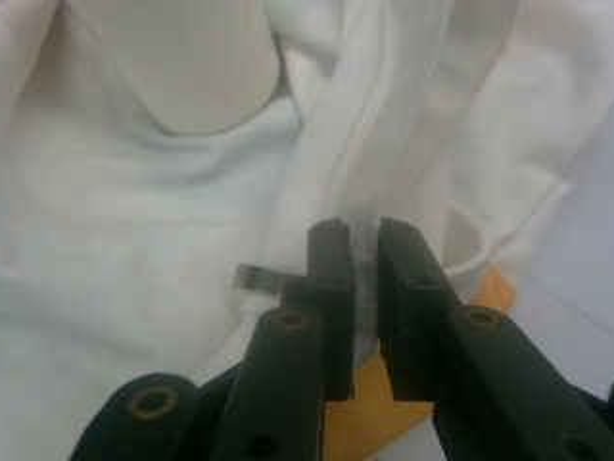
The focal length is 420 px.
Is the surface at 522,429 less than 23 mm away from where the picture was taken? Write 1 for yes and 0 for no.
0
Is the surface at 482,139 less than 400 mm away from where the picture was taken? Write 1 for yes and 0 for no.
1
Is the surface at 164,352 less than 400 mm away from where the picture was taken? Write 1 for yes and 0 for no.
1
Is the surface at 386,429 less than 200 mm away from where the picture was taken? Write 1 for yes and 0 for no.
1
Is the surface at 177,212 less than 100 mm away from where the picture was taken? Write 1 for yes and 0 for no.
0
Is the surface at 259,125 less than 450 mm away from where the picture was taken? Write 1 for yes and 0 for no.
1
